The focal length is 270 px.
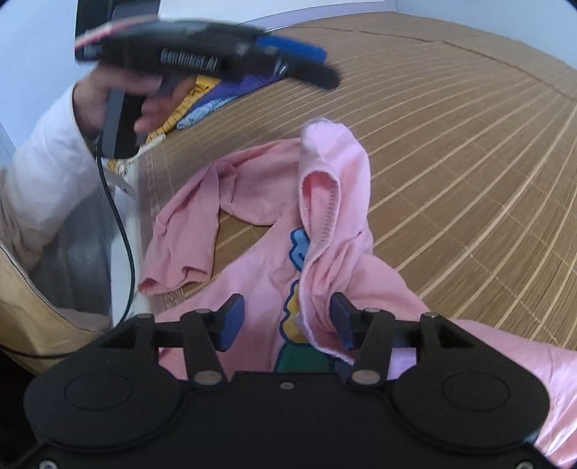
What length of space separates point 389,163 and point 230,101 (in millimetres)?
371

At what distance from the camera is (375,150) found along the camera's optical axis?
259mm

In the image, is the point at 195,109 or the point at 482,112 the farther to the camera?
the point at 195,109

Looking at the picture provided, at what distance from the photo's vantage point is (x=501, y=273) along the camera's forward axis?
142mm

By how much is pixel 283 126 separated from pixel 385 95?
16.4cm

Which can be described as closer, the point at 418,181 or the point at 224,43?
the point at 224,43

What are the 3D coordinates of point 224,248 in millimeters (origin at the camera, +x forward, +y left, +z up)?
(229, 54, -10)

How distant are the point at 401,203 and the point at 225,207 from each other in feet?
0.519

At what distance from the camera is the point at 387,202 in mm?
211

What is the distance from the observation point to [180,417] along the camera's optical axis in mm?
42

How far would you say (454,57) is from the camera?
43.9cm

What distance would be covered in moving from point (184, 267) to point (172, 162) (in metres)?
0.217

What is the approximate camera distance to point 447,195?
7.75 inches

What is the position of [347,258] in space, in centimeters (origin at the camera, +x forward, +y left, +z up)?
(14.8, -3.4, -1.2)

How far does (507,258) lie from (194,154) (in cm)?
38.8

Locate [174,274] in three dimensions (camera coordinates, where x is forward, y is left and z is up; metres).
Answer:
(0.218, 0.098, -0.032)

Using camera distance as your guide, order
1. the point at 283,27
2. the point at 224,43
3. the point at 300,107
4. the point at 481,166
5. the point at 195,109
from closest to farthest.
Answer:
the point at 224,43
the point at 481,166
the point at 300,107
the point at 195,109
the point at 283,27

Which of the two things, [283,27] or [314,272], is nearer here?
[314,272]

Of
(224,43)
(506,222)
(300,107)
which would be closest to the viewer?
(224,43)

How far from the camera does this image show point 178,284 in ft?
0.699

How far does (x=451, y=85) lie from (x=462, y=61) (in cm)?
21.1

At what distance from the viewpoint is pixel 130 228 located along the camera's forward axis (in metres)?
0.301

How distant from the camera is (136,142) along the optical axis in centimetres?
19.8
